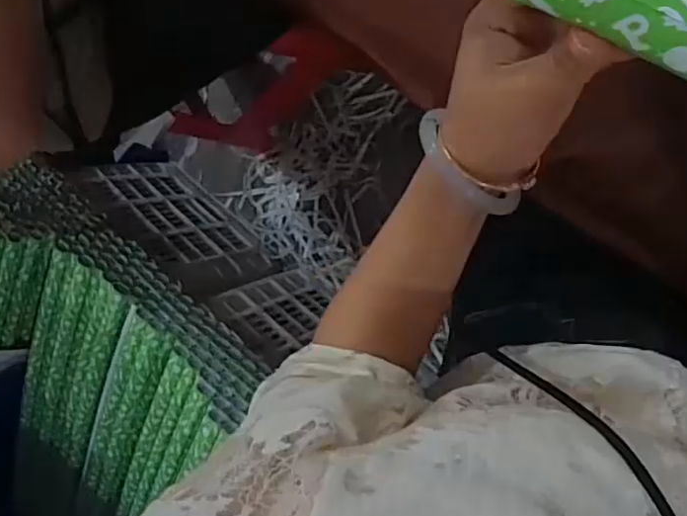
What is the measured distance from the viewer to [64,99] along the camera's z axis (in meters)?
0.75

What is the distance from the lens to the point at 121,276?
993 mm

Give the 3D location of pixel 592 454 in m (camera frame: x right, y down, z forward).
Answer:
(0.105, 0.088, 0.239)

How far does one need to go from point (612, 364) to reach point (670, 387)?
0.04m

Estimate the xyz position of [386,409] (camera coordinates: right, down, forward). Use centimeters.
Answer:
(2.1, 7.9, 31.2)

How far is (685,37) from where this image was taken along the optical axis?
175 millimetres

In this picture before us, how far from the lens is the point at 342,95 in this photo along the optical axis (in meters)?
1.32

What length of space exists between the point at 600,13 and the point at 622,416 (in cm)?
24.1

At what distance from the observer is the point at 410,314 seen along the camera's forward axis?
349 millimetres

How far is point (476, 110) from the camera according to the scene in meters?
0.26

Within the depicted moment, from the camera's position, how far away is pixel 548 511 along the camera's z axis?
0.662 ft

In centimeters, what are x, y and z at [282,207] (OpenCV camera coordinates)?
(-14.3, -11.5, 139.4)

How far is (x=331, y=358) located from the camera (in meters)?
0.36

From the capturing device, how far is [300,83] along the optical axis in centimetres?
131.9
